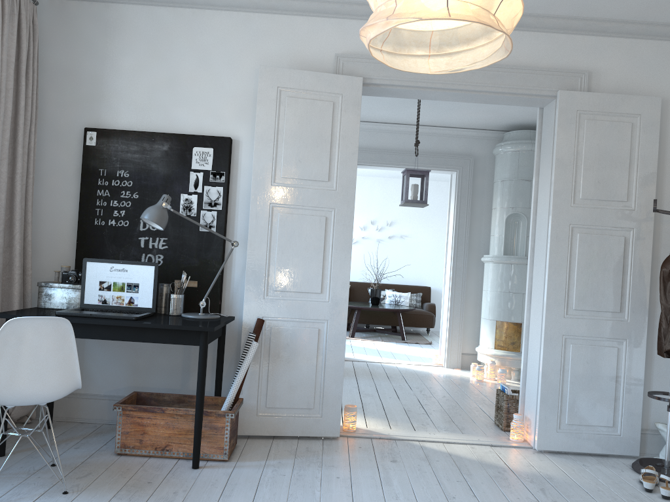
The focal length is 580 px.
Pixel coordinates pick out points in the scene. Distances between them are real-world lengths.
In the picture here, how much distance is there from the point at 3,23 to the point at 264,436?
114 inches

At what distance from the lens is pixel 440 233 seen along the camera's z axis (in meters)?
10.8

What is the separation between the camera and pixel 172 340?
3.08 meters

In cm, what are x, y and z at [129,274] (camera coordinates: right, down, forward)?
(-121, 8, 342)

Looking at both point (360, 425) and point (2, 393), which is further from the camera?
point (360, 425)

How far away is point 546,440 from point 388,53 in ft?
10.3

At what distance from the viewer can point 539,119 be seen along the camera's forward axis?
4102 millimetres

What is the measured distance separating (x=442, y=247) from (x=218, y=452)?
26.9 feet

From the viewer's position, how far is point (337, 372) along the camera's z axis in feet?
12.2

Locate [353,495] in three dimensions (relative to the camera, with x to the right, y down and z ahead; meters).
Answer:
(0.09, 1.15, 2.85)

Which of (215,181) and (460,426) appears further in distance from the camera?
(460,426)

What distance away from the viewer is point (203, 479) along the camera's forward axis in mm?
2933

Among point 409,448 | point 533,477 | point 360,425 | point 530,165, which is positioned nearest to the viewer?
point 533,477

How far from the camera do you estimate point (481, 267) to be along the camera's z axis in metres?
6.86

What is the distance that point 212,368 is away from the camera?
3.80 metres

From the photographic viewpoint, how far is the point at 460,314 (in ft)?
22.3

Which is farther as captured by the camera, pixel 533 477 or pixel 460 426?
pixel 460 426

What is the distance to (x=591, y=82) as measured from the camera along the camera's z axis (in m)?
3.83

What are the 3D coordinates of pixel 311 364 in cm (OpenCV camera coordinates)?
(-15, 66, 370)

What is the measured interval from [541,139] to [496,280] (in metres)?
2.52

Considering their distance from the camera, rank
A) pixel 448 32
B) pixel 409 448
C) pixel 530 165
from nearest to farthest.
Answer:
pixel 448 32 → pixel 409 448 → pixel 530 165

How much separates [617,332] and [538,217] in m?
0.91

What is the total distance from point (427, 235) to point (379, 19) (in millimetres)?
9842
